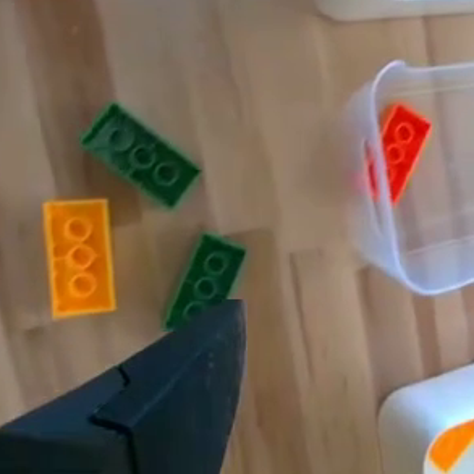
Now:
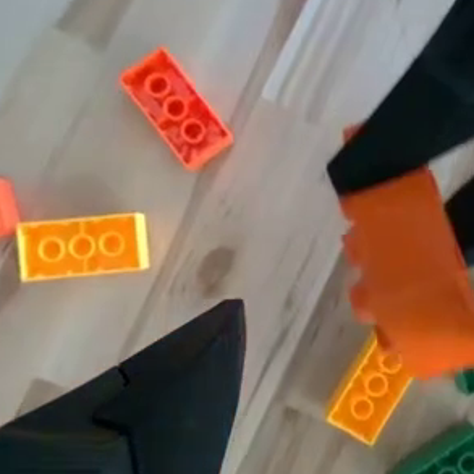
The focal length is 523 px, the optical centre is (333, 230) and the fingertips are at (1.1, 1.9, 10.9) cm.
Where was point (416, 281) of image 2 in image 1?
out of view
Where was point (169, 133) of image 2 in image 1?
out of view
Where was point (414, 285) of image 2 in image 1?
out of view
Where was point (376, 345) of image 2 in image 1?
[51, 223]
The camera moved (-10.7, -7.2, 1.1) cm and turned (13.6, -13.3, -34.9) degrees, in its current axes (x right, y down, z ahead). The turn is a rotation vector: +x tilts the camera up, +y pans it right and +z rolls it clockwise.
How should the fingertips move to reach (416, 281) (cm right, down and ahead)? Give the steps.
Match in image 1: out of view, so can't triangulate
Estimated depth ≈ 11.3 cm
Right of the camera = (x - centre x) * depth / focal length = (416 - 333) * 11.3 / 523 = 1.8 cm
Down from the camera = (y - centre y) * depth / focal length = (281 - 230) * 11.3 / 523 = 1.1 cm
From the fingertips = (right, down, depth) - fingertips = (1.8, 1.1, 11.3) - (1.1, 1.9, 10.9) = (0.7, -0.8, 0.4) cm
Between the fingers? maybe
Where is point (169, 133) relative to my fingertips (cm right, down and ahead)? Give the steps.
Match in image 1: out of view, so can't triangulate
Estimated depth ≈ 30.2 cm
Right of the camera = (x - centre x) * depth / focal length = (169 - 333) * 30.2 / 523 = -9.5 cm
Down from the camera = (y - centre y) * depth / focal length = (133 - 230) * 30.2 / 523 = -5.6 cm
From the fingertips = (right, down, depth) - fingertips = (-9.5, -5.6, 30.2) - (1.1, 1.9, 10.9) = (-10.6, -7.5, 19.3) cm
Between the fingers? no
